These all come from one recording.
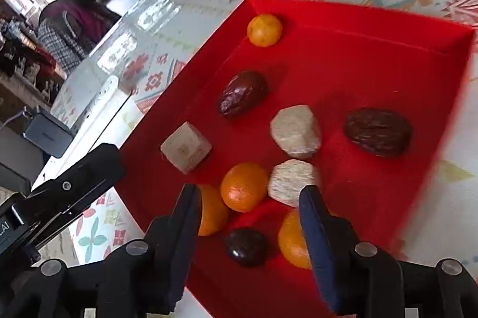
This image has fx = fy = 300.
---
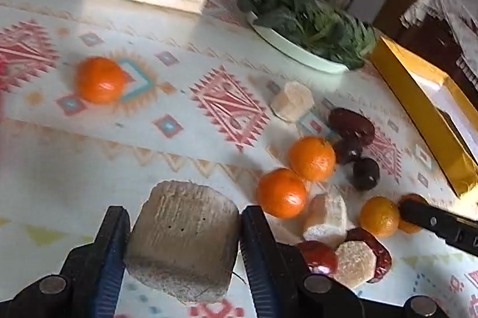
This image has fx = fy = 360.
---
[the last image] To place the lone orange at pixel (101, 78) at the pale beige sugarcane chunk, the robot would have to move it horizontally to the right in the image.
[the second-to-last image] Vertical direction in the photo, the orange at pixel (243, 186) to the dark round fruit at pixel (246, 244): down.
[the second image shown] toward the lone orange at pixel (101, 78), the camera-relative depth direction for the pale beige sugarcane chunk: farther
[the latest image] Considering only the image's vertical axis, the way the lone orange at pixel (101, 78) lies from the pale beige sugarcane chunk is up.
